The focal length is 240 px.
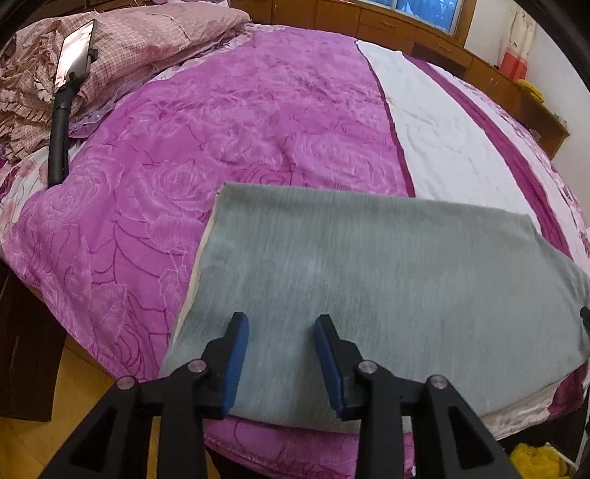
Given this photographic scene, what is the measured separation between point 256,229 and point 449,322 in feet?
0.465

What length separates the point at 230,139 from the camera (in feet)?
0.714

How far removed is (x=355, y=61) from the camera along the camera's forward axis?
20.72 inches

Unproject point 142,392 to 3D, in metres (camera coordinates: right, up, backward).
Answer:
(-0.051, -0.051, -0.058)

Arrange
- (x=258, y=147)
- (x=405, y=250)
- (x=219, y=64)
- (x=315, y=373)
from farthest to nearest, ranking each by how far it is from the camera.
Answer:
1. (x=219, y=64)
2. (x=258, y=147)
3. (x=405, y=250)
4. (x=315, y=373)

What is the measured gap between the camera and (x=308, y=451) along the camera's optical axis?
0.088 meters

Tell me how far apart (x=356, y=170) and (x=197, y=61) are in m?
0.510

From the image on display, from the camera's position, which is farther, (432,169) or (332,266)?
(432,169)

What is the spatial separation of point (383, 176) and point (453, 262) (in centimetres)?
10.0

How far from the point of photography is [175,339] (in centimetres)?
10.6

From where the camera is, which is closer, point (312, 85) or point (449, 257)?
point (449, 257)

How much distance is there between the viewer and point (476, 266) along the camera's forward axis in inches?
6.08

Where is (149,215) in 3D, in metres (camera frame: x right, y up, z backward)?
(-0.098, 0.018, -0.142)

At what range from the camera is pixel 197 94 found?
0.288m

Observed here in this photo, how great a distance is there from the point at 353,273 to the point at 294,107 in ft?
0.788

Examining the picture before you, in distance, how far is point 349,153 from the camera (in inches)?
8.80

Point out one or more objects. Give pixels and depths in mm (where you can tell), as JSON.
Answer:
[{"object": "black holder", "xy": [59, 134]}, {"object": "purple rose-patterned blanket", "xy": [210, 120], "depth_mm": 242}]

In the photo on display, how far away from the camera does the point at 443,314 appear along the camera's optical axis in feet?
0.435
